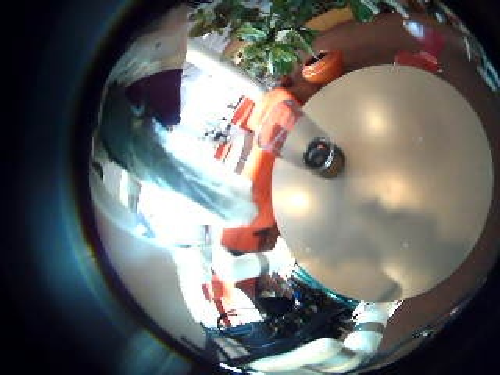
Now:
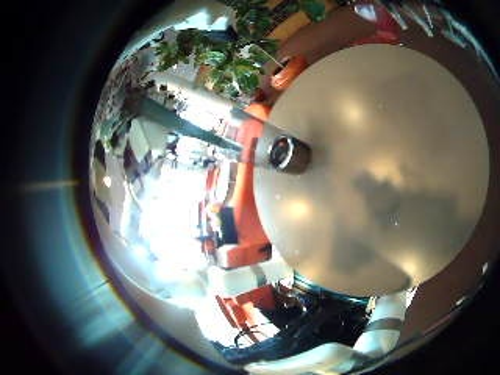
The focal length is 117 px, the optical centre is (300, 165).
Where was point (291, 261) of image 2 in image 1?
[299, 257]
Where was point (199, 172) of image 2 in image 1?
[209, 144]
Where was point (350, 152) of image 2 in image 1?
[384, 173]
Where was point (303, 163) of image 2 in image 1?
[337, 171]
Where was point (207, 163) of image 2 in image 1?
[218, 136]
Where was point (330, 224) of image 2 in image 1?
[349, 232]
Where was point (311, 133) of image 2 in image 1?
[347, 142]
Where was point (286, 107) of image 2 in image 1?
[324, 105]
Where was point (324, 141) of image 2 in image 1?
[360, 154]
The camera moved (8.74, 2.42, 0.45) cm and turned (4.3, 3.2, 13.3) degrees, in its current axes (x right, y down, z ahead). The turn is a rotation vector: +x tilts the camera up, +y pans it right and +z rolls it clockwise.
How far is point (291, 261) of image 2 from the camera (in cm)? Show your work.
In image 1: (299, 257)
Lens distortion: too large to triangulate
Estimated depth ≈ 31.7 cm
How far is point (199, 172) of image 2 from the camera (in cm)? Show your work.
In image 1: (209, 144)
Lens distortion: too large to triangulate
Estimated depth ≈ 372.5 cm
